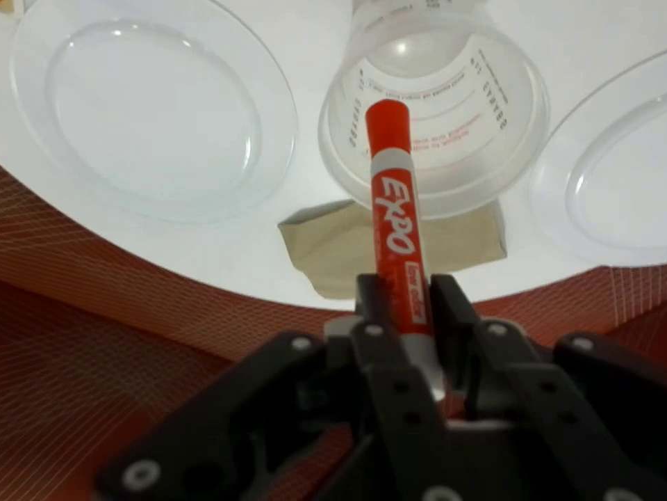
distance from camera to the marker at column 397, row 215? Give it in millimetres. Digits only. 176
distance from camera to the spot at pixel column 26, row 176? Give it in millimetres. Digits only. 382
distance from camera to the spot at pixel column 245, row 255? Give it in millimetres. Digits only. 435
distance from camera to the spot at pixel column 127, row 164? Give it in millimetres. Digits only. 362
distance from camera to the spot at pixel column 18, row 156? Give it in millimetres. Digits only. 368
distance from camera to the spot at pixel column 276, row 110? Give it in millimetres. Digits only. 328
